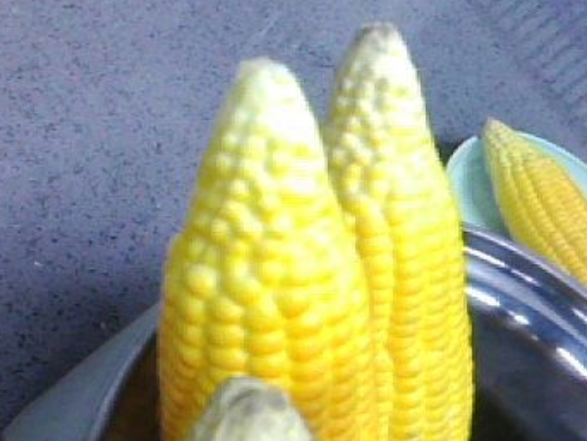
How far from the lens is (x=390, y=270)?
18.1 cm

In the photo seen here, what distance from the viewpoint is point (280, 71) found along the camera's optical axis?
0.141 metres

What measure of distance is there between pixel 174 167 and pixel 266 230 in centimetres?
27.0

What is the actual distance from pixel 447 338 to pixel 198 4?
0.335 metres

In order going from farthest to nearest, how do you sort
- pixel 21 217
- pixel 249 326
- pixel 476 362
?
pixel 21 217 → pixel 476 362 → pixel 249 326

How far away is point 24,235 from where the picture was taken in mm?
338

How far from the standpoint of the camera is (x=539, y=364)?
277 mm

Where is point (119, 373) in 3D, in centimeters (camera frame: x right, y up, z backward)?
(-3.6, -3.2, -17.3)

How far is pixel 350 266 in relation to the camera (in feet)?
0.505

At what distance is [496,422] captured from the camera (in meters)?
0.110

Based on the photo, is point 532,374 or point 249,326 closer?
point 249,326

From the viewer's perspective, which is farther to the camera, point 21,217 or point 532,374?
point 21,217

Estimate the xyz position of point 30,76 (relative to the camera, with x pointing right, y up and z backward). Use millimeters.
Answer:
(-121, 66, -384)

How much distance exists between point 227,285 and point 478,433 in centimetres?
4.7

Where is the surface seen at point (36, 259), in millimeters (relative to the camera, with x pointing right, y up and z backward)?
(-103, -16, -335)

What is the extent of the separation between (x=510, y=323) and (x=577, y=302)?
0.025m

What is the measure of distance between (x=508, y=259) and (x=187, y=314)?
155 mm

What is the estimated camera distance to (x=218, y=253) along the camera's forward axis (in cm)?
14.1

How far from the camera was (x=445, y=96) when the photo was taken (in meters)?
0.570

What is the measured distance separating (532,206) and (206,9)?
0.210 m

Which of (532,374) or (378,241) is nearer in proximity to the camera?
(378,241)

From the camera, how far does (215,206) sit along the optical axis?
5.52 inches

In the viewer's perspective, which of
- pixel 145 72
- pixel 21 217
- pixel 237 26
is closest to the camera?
pixel 21 217
